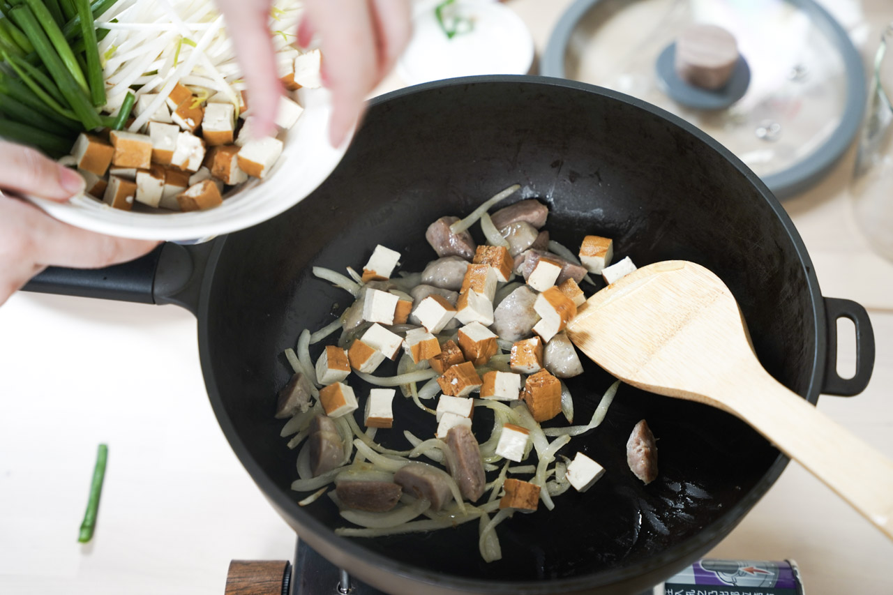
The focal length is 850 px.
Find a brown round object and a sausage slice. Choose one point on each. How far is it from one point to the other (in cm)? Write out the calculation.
Brown round object: pixel (705, 56), depth ≈ 53.5 cm
Sausage slice: pixel (466, 463), depth ≈ 40.0 cm
Gap across the image ≈ 27.8 cm
Depth gap = 53.5 - 40.0 = 13.5 cm
Total distance = √(gap across the image² + depth gap²) = √(27.8² + 13.5²) = 30.9 cm
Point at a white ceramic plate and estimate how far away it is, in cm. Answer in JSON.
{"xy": [238, 204], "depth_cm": 35.6}
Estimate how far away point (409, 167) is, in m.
0.47
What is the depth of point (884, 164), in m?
0.53
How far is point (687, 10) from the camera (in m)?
0.62
